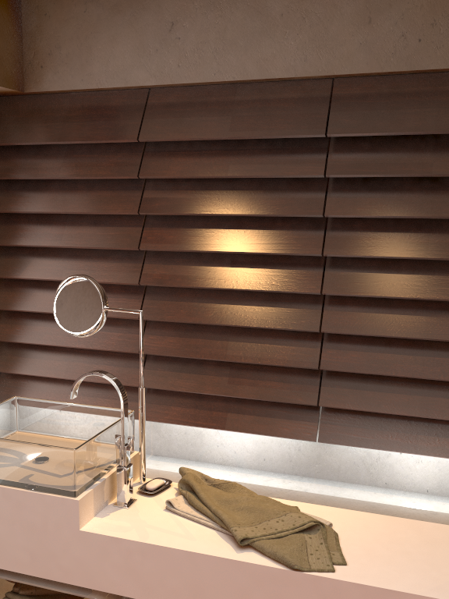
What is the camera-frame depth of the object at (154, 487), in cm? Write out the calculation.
Edges: (138, 492), (170, 480)
Actual span parallel to the image plane ≈ 9.9 cm
Span in pixels = √((170 - 138)² + (492 - 480)²) = 34 px
Focal length ≈ 690 px
Depth = focal length × actual span / span in pixels = 690 × 9.9 / 34 = 200.9 cm
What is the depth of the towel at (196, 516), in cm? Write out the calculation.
Edges: (166, 501), (331, 526)
Actual span parallel to the image plane ≈ 42.8 cm
Span in pixels = √((331 - 166)² + (526 - 501)²) = 167 px
Depth = focal length × actual span / span in pixels = 690 × 42.8 / 167 = 176.8 cm
